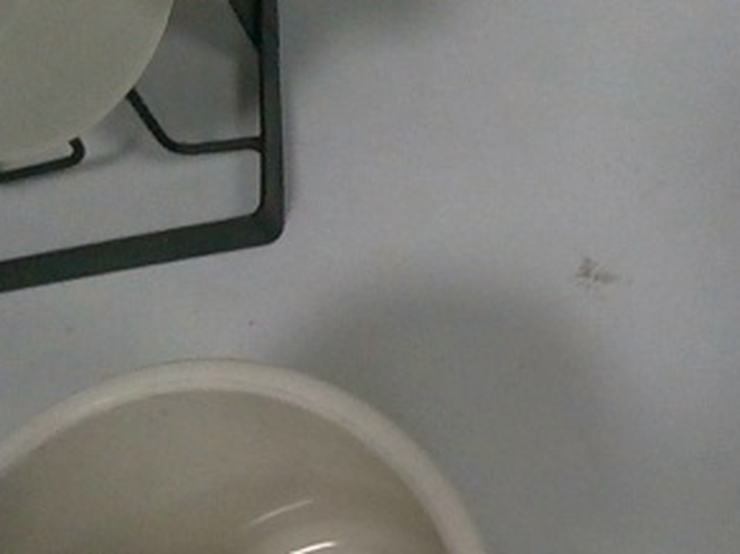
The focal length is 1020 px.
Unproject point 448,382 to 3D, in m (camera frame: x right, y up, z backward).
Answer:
(0.018, -0.025, -0.234)

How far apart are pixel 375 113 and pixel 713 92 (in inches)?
3.44

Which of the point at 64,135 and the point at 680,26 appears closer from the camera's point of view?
the point at 64,135

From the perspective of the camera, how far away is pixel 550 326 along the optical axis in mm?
234

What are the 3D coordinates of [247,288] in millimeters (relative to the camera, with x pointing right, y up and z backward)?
(-31, -3, -259)

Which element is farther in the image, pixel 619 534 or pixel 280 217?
pixel 280 217

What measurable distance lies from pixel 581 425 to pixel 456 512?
0.096m

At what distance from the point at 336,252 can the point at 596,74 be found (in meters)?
0.081

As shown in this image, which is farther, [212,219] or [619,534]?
[212,219]

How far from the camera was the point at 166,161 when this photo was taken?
27.4 cm

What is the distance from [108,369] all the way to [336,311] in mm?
61

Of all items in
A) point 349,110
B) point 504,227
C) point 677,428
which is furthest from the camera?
point 349,110

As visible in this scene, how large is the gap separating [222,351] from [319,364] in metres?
0.026

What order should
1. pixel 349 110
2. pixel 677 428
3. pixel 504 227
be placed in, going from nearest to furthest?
pixel 677 428
pixel 504 227
pixel 349 110

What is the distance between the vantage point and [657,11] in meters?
0.267

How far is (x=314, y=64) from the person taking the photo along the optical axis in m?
0.288

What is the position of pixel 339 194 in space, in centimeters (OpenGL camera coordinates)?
(-0.8, 2.1, -26.6)

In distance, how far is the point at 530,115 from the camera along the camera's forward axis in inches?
10.32

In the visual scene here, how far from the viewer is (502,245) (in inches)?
9.72

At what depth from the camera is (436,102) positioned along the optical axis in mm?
271

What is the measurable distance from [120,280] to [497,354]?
0.103 meters

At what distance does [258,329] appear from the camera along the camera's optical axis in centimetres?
25.3

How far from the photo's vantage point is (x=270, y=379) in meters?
0.147
